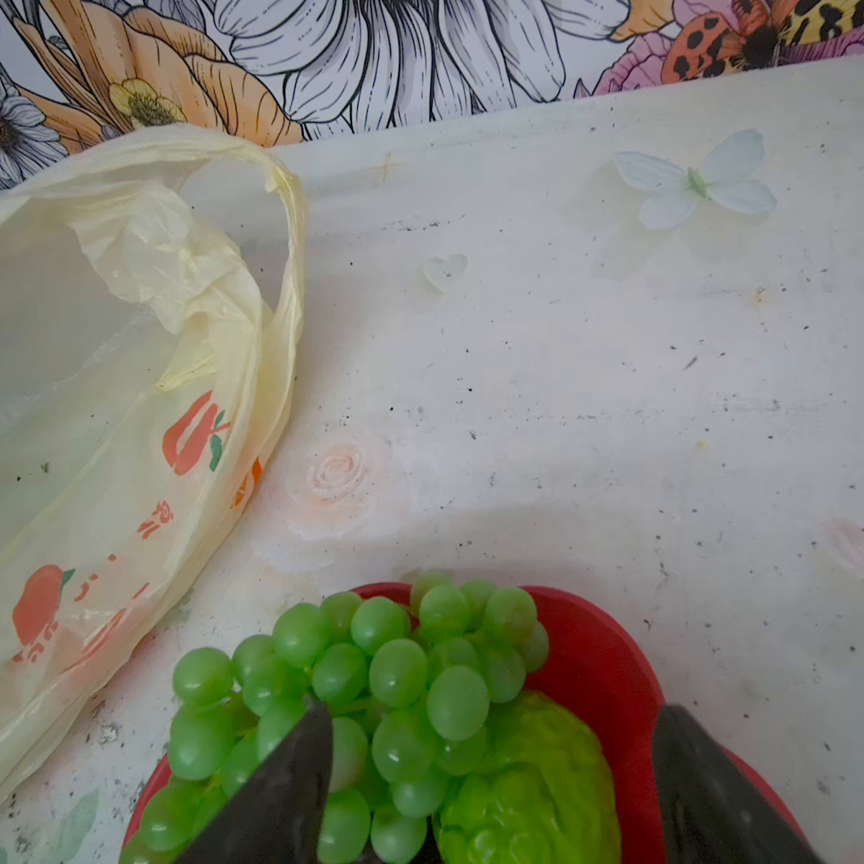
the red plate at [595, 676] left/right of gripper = Right.
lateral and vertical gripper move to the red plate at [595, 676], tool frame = 4.3cm to the right, then 7.1cm down.
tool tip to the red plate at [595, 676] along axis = 7.3cm.
